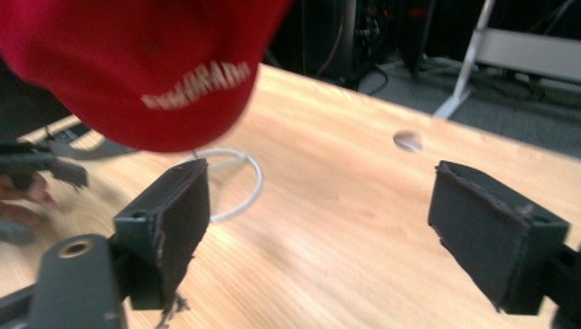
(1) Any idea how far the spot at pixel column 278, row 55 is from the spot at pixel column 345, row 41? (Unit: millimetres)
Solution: 398mm.
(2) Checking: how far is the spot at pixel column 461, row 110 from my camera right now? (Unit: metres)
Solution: 1.581m.
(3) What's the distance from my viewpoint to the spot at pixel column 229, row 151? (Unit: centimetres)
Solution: 45.6cm.
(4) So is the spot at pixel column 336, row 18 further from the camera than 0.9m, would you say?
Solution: Yes.
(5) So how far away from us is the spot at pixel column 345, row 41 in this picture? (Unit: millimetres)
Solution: 1651mm.
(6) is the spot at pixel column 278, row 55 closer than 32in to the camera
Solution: No.
